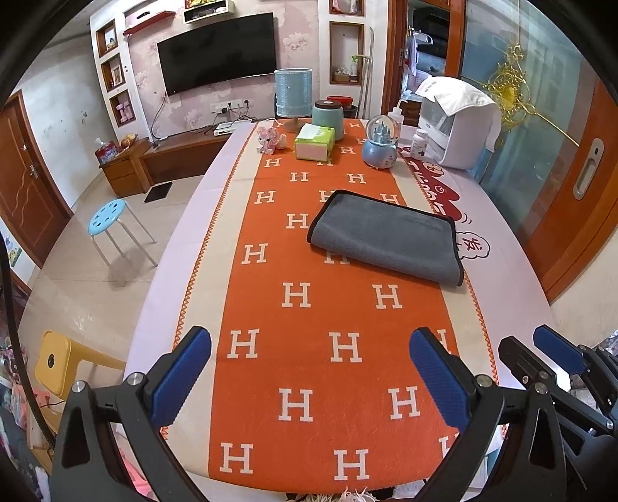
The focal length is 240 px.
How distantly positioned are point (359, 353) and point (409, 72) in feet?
6.070

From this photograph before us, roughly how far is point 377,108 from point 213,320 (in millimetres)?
1905

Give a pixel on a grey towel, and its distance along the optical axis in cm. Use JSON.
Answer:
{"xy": [386, 241], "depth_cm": 43.3}

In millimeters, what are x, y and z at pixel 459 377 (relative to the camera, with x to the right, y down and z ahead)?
(57, 43, 67)

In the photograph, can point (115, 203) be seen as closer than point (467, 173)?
No

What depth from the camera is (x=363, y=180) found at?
1.934ft

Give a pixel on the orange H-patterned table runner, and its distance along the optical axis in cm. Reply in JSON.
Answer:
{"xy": [317, 348], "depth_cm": 32.8}

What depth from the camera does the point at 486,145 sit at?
0.550 meters

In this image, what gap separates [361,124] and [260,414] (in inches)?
40.88

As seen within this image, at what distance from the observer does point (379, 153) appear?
591 millimetres

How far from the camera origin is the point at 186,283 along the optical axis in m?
0.401

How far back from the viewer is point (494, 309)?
1.137ft

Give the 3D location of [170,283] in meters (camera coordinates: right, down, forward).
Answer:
(-0.262, 0.043, 0.401)

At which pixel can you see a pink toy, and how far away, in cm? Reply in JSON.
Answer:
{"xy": [270, 140], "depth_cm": 66.6}

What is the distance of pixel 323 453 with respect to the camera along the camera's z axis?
0.232 metres

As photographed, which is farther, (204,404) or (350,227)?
(350,227)

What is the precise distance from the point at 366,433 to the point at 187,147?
231.8cm

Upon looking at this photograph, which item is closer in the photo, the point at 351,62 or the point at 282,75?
the point at 282,75

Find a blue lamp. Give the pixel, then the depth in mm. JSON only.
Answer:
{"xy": [294, 93], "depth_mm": 683}

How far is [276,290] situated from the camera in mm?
391

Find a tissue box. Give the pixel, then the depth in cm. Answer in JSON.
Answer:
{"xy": [315, 143], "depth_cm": 61.3}

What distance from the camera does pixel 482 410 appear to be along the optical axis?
0.049 m

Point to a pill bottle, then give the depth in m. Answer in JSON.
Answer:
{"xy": [420, 143], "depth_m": 0.636}
